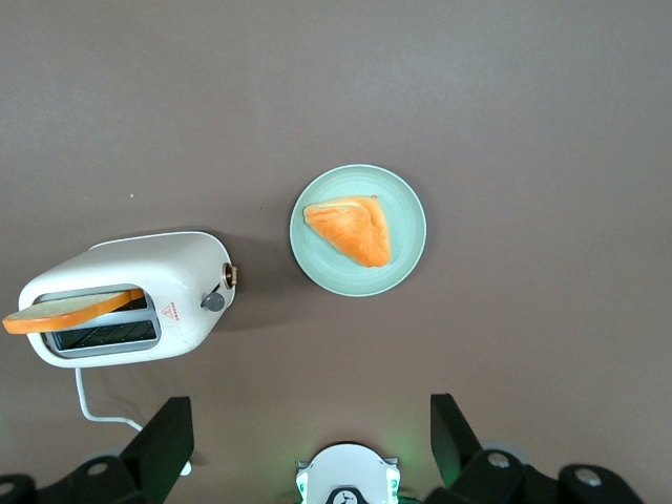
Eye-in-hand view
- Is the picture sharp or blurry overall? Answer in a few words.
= Mostly sharp and clear
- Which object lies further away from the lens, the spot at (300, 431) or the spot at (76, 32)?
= spot at (300, 431)
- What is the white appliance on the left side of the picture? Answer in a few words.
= A white toaster
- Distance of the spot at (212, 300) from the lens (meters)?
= 0.496
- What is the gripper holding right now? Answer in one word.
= Nothing
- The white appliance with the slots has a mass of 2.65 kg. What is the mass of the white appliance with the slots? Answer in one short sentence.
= Its mass is 2.65 kg.
